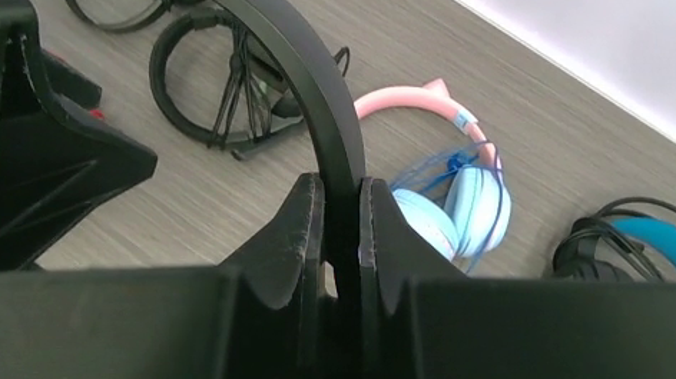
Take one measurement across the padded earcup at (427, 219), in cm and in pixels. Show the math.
Actual size: about 7.3 cm
Edge pixels: (396, 191), (454, 243)
Size in the image = sqrt((454 - 396)^2 + (243 - 191)^2) = 78 px
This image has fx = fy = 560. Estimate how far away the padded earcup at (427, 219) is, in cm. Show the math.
Distance from the camera = focal length * actual size / size in the image = 560 * 7.3 / 78 = 52.4 cm
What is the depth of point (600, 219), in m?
0.588
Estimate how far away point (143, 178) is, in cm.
22.0
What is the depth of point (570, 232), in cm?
61.9
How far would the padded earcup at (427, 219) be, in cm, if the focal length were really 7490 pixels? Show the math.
Distance from the camera = focal length * actual size / size in the image = 7490 * 7.3 / 78 = 701.0 cm
